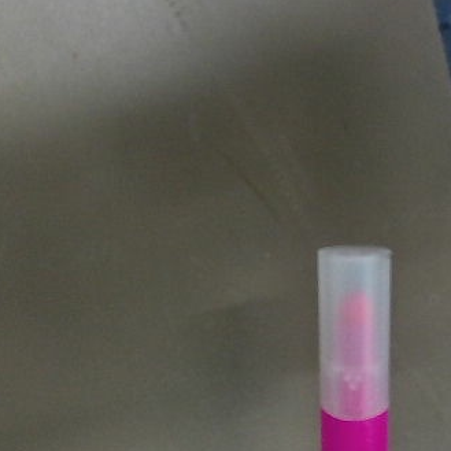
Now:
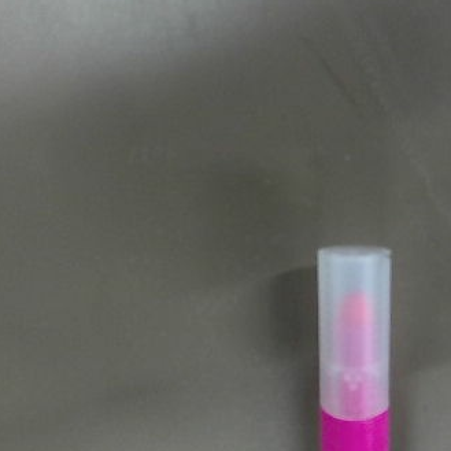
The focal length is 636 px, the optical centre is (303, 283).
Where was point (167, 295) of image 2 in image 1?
[118, 373]
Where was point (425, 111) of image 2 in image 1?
[332, 215]
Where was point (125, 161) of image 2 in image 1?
[77, 260]
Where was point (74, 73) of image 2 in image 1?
[31, 187]
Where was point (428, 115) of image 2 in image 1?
[335, 218]
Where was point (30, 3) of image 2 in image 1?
out of view
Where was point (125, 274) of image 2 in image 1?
[81, 356]
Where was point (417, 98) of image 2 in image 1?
[325, 204]
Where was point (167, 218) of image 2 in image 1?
[116, 308]
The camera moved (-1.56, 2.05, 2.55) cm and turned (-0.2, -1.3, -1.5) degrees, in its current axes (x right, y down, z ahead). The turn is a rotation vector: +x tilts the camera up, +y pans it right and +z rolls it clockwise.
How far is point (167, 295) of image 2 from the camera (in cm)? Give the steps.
Match in image 1: (118, 373)
Lens distortion: small
Corrected for the turn = (118, 373) rotated by (0.2, 1.3, 1.5) degrees = (131, 366)
Disparity in y = 366 - 295 = 71 px
Pixels from centre = 366 - 283 = 83 px
Depth = (focal length * move down - pixels from centre * move ahead) / disparity = (636 * 2.05 - 83 * 2.55) / 71 = (1303.8 - 211.65) / 71 = 1092.15 / 71 = 15.4 cm
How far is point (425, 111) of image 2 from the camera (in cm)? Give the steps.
Match in image 1: (332, 215)
Lens distortion: small
Corrected for the turn = (332, 215) rotated by (0.2, 1.3, 1.5) degrees = (348, 214)
Disparity in y = 214 - 111 = 103 px
Pixels from centre = 214 - 283 = -69 px
Depth = (focal length * move down - pixels from centre * move ahead) / disparity = (636 * 2.05 - (-69) * 2.55) / 103 = (1303.8 - (-175.95)) / 103 = 1479.75 / 103 = 14.4 cm
